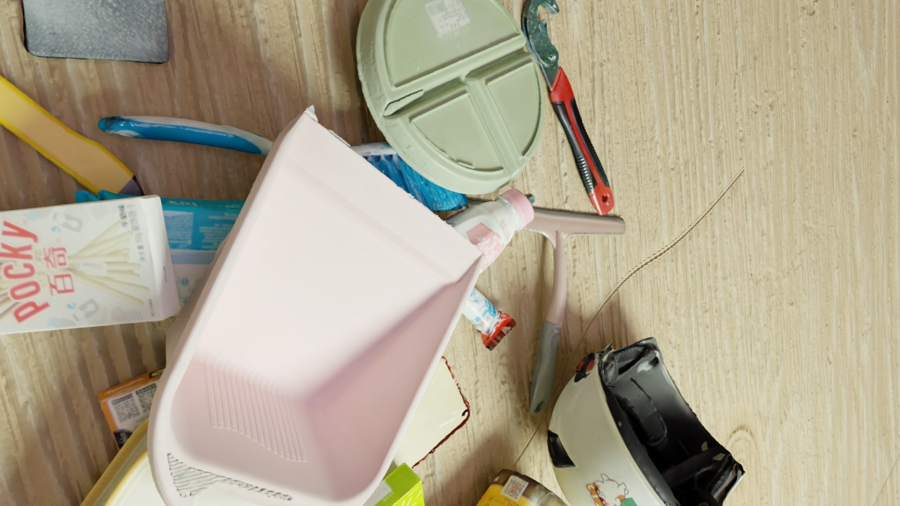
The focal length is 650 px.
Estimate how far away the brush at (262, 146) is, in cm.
57.0
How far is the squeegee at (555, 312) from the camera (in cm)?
75.2
